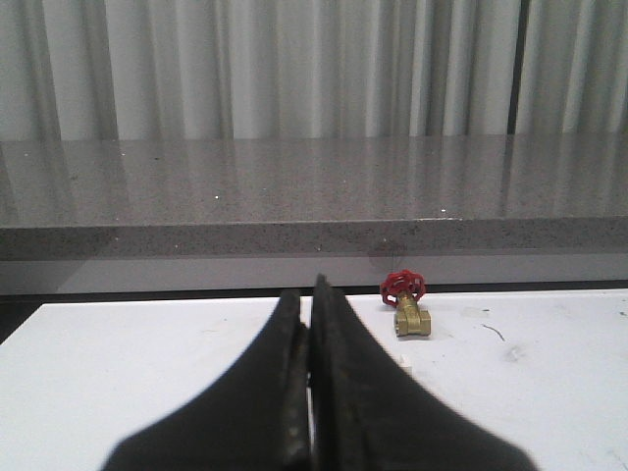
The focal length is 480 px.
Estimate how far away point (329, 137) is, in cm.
116.4
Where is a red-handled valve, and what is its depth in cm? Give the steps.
Position in the image: (408, 282)
Edge pixels: (381, 293), (423, 281)
Size in the image = √((423 - 381)² + (293 - 281)²) = 44 px
Real size ≈ 4.9 cm
Distance = focal length · real size / size in the image = 480 · 4.9 / 44 = 53.5 cm
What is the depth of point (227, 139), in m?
1.13
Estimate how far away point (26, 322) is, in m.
0.54
